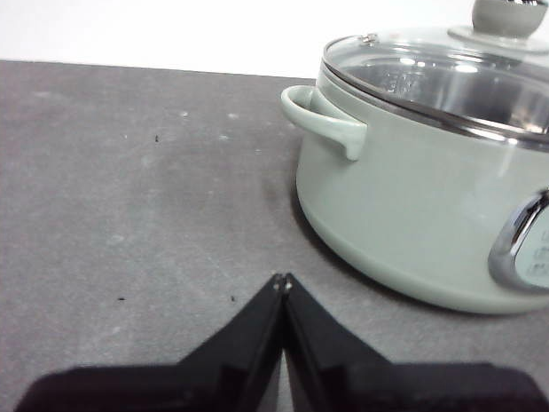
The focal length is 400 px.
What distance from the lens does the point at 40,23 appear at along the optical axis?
627mm

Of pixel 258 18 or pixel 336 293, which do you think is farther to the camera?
pixel 258 18

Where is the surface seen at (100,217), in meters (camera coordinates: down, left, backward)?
(0.010, 0.144, -0.337)

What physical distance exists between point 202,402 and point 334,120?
20.8cm

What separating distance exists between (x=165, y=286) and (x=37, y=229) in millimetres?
120

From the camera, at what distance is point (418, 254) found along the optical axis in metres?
0.248

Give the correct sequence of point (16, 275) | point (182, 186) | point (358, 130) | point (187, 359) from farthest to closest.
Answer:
point (182, 186) > point (16, 275) > point (358, 130) > point (187, 359)

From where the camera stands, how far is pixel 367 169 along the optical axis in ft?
0.818

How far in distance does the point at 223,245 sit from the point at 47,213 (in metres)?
0.147

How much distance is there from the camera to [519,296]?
0.247 meters

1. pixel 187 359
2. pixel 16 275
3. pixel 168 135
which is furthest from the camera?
pixel 168 135

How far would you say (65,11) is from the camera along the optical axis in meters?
0.626

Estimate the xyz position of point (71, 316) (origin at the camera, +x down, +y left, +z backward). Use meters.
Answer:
(0.069, 0.126, -0.254)

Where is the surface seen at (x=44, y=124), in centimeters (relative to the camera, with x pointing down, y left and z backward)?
(-9.3, 26.2, -46.7)

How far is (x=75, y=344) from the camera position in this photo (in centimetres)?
23.8

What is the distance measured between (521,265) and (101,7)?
2.192ft

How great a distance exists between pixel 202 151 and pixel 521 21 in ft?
1.041

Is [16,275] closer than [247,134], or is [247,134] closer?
[16,275]

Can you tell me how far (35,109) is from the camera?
49.9 centimetres

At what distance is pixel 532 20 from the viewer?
0.840ft

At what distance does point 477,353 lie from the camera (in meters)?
0.259

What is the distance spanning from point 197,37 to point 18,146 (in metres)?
0.367
